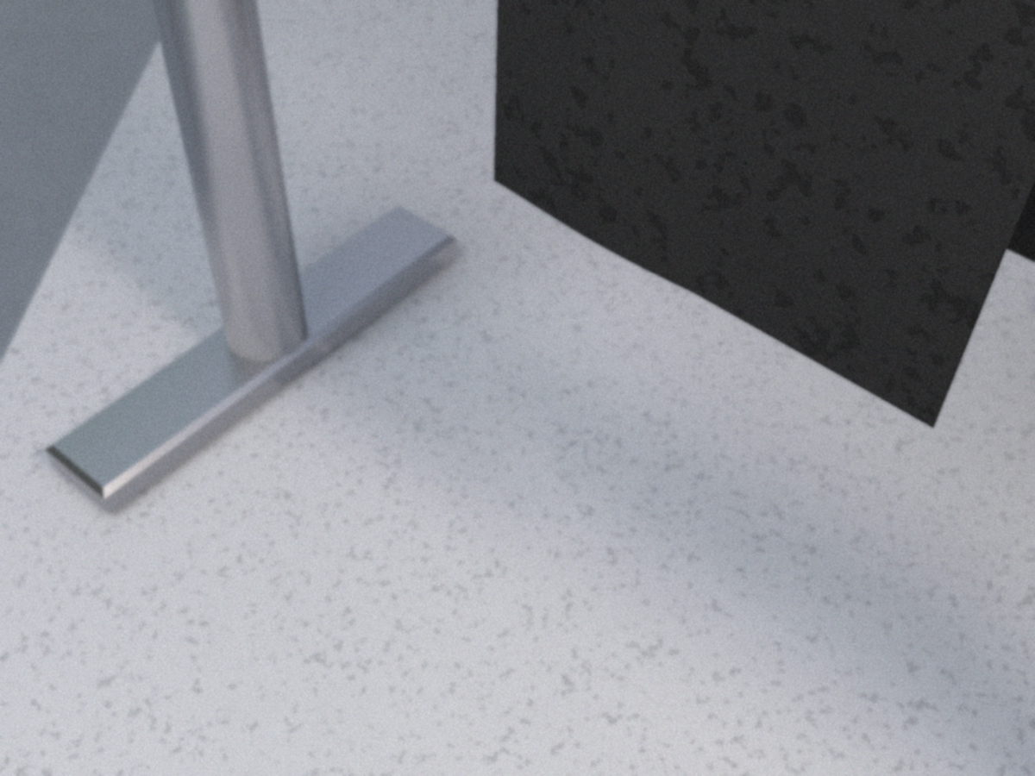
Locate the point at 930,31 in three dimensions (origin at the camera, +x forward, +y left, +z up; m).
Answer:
(0.185, -0.060, 0.052)

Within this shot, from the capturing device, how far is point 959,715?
0.352m

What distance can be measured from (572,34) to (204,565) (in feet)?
0.715

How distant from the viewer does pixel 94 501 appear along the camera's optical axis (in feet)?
1.296

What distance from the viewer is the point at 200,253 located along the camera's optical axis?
47.7cm

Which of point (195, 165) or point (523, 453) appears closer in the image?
point (195, 165)

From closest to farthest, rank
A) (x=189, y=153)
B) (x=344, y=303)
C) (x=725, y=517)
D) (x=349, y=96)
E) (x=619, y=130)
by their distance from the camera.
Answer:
(x=619, y=130) → (x=189, y=153) → (x=725, y=517) → (x=344, y=303) → (x=349, y=96)

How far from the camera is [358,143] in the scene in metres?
0.524

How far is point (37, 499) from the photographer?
398 millimetres

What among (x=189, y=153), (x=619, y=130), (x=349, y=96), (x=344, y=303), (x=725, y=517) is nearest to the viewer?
(x=619, y=130)

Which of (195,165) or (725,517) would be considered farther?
(725,517)

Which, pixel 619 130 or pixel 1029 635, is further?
pixel 1029 635

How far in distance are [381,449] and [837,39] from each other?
249 mm

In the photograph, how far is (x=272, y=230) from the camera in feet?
1.271

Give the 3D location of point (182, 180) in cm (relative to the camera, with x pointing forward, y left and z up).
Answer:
(50.7, 13.4, 8.3)

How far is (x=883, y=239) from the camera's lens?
0.210m

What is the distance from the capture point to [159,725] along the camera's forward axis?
0.347 meters

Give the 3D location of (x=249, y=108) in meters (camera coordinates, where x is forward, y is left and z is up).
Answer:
(0.354, 0.075, 0.078)

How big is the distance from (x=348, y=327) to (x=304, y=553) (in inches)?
3.60

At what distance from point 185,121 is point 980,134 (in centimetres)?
23.6

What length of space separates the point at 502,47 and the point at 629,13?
0.114ft

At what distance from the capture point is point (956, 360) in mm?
214

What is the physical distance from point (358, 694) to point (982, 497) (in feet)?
0.674
